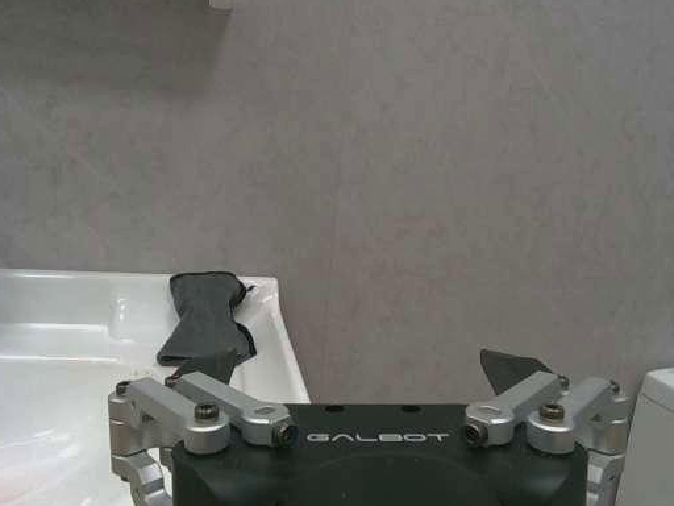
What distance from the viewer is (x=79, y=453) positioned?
574mm

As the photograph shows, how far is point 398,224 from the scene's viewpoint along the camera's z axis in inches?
31.14

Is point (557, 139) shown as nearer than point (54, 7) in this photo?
No

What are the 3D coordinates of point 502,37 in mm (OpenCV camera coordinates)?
(248, -325, 762)

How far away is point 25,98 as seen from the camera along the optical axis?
2.099 feet

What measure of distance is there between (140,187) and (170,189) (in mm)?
40

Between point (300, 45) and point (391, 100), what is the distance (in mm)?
152

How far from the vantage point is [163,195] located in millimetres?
704

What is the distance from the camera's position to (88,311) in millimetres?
688

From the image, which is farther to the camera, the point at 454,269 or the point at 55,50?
the point at 454,269

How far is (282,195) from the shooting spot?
29.17 inches

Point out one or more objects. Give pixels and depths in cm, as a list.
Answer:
- black towel [206,315]: 63.4 cm

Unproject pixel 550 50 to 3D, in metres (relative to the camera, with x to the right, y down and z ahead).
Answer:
(0.330, -0.313, 0.783)

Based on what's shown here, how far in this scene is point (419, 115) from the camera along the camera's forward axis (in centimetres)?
76.1

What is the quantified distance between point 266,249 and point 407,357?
29.3 centimetres

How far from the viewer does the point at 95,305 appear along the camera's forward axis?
2.258 feet

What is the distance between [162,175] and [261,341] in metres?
0.264
